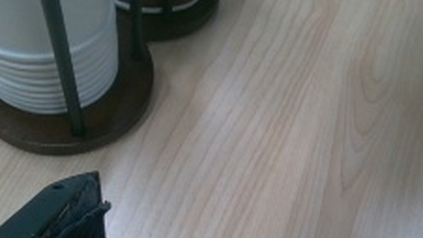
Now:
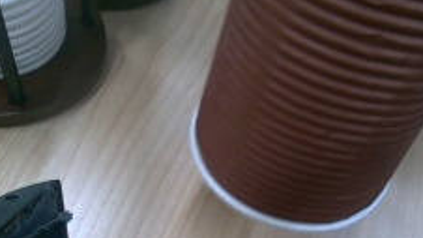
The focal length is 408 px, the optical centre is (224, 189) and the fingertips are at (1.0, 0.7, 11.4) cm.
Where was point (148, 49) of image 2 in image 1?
[192, 77]
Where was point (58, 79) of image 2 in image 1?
[113, 110]
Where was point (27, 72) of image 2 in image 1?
[86, 105]
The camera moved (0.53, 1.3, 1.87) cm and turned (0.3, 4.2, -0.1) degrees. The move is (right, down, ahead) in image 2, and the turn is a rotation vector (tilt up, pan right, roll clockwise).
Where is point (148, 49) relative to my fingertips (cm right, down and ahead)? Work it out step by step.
Same point in image 1: (192, 77)
Lens distortion: small
With the camera's turn undone = (192, 77) rotated by (-0.3, -4.2, 0.1) degrees = (162, 78)
Parallax in y = 78 - 49 = 29 px
Pixels from centre = 78 - 189 = -111 px
Depth = (focal length * move down - pixels from centre * move ahead) / parallax = (408 * 1.3 - (-111) * 1.87) / 29 = (530.4 - (-207.57)) / 29 = 737.97 / 29 = 25.4 cm
Right of the camera = (x - centre x) * depth / focal length = (148 - 224) * 25.4 / 408 = -4.7 cm
Down from the camera = (y - centre y) * depth / focal length = (49 - 189) * 25.4 / 408 = -8.7 cm
Offset = (right, down, depth) - fingertips = (-4.7, -8.7, 25.4) - (1.0, 0.7, 11.4) = (-5.7, -9.4, 14.0) cm
Is that point where the fingertips would close? no
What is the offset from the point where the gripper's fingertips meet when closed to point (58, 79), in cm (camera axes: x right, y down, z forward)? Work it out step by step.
Same point in image 1: (113, 110)
Lens distortion: small
With the camera's turn undone = (113, 110) rotated by (-0.3, -4.2, 0.1) degrees = (80, 110)
Parallax in y = 110 - 79 = 31 px
Pixels from centre = 110 - 189 = -79 px
Depth = (focal length * move down - pixels from centre * move ahead) / parallax = (408 * 1.3 - (-79) * 1.87) / 31 = (530.4 - (-147.73)) / 31 = 678.13 / 31 = 21.9 cm
Right of the camera = (x - centre x) * depth / focal length = (58 - 224) * 21.9 / 408 = -8.9 cm
Down from the camera = (y - centre y) * depth / focal length = (79 - 189) * 21.9 / 408 = -5.9 cm
Offset = (right, down, depth) - fingertips = (-8.9, -5.9, 21.9) - (1.0, 0.7, 11.4) = (-9.9, -6.6, 10.5) cm
Is that point where the fingertips would close? no
